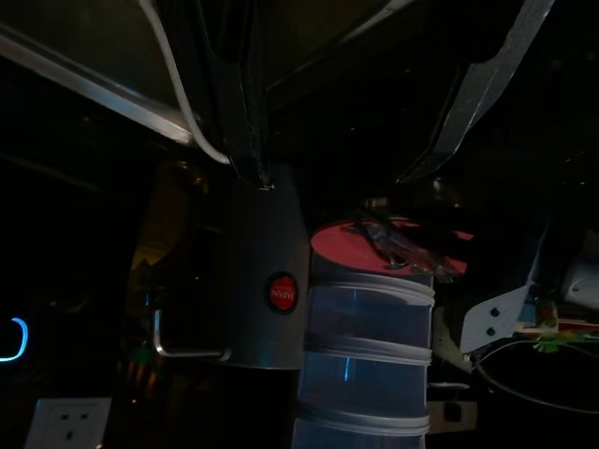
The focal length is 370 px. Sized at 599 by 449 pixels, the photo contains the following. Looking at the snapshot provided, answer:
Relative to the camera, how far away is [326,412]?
0.53m

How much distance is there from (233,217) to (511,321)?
1.009 feet

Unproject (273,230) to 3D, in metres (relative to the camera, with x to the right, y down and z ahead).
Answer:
(-0.029, 0.000, 0.430)

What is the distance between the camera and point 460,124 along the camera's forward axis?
0.252 feet

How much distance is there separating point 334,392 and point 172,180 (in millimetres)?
390

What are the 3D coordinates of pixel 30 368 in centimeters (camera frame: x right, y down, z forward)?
(-30.7, 15.8, 41.8)

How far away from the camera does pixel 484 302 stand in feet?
0.71

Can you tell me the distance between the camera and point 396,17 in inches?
10.76

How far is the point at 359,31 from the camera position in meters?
0.30

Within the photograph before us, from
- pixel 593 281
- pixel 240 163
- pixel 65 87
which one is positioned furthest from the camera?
pixel 65 87

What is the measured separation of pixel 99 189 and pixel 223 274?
0.22m

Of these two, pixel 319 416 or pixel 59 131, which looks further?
pixel 319 416

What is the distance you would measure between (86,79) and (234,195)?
201mm

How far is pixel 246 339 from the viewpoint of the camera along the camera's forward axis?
1.282ft

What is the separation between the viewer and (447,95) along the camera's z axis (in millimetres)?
73

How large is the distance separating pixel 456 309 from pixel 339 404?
37.8 cm

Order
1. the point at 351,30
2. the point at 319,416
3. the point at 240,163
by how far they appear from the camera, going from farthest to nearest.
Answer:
the point at 319,416
the point at 351,30
the point at 240,163

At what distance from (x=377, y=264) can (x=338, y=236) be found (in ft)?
0.36

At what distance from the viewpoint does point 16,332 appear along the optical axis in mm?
414

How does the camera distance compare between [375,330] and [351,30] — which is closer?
[351,30]

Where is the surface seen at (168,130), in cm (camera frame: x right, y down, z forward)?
(-16.3, -12.4, 45.8)

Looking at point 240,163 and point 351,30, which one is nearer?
point 240,163

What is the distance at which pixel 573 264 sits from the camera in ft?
0.73
